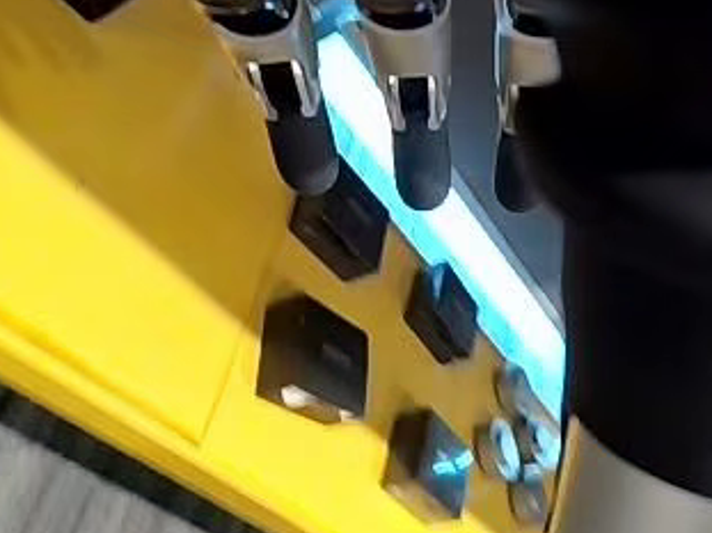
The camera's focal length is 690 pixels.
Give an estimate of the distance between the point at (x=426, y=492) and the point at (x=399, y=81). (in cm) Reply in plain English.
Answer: Measured point to point, the point at (x=426, y=492) and the point at (x=399, y=81) are 59.9 centimetres apart.
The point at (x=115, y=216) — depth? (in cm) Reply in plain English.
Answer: In camera coordinates, the point at (x=115, y=216) has a depth of 55.0 centimetres.
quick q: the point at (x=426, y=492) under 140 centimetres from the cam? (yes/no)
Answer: Yes
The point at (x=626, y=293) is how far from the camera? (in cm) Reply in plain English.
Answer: From the lens, the point at (x=626, y=293) is about 6.3 centimetres away.
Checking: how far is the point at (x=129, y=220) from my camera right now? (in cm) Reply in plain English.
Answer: Relative to the camera, the point at (x=129, y=220) sits at a depth of 55.8 centimetres.
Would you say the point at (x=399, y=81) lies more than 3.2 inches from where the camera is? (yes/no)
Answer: Yes
